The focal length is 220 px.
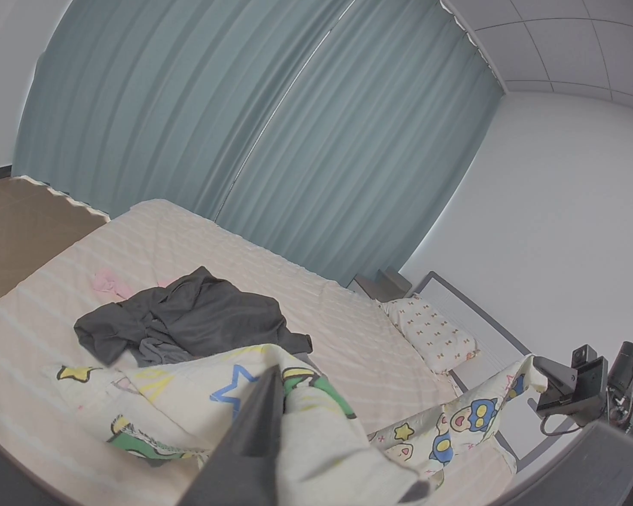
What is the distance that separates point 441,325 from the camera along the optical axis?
1.398 m

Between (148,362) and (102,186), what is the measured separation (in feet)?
4.988

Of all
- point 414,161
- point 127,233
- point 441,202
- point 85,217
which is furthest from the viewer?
point 441,202

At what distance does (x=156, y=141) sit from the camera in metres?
1.063

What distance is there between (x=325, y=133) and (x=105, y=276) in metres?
1.431

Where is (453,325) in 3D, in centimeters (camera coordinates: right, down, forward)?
(94.1, 48.5, 136.7)

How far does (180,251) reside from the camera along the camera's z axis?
72.3cm

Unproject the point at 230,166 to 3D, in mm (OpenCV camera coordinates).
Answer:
(-521, -536, 1247)

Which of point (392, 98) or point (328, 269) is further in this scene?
point (328, 269)

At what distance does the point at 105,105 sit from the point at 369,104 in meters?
1.757

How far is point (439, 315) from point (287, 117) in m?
1.690

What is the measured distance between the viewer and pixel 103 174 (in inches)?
40.16

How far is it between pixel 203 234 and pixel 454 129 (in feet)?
6.894

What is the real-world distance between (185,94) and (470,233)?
2.252 m

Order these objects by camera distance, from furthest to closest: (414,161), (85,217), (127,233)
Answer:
(414,161)
(85,217)
(127,233)

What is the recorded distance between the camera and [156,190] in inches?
46.35

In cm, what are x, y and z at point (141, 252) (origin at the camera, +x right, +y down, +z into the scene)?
(-55.1, -0.3, 57.2)

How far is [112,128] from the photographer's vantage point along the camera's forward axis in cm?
92.0

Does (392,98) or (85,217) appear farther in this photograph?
(392,98)

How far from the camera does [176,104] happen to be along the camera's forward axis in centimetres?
100.9

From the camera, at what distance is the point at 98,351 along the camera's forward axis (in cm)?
24.9

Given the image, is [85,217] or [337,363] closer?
[337,363]

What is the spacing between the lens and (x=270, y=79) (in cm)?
110.3
